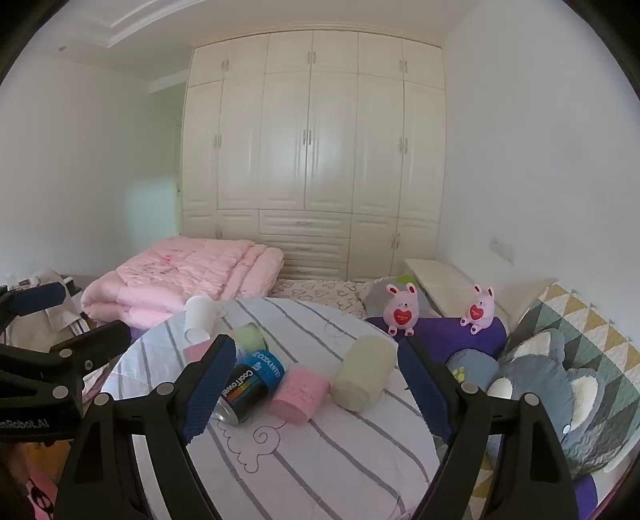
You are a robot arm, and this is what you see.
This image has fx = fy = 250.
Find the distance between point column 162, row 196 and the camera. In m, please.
2.84

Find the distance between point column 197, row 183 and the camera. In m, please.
1.96

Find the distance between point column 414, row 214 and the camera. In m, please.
1.95

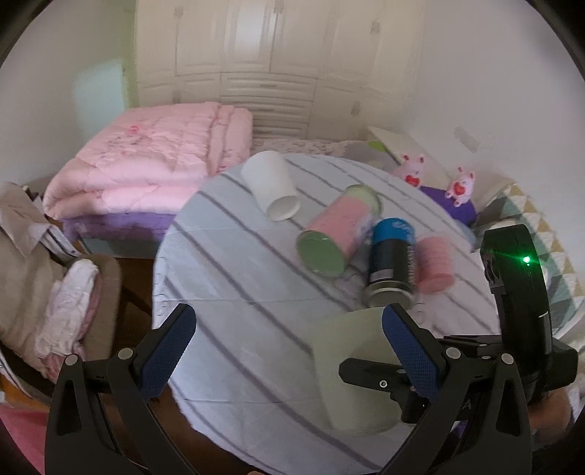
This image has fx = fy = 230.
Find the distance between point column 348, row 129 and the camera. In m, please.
1.86

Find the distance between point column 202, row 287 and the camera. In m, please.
0.23

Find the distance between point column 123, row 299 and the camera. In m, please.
0.52

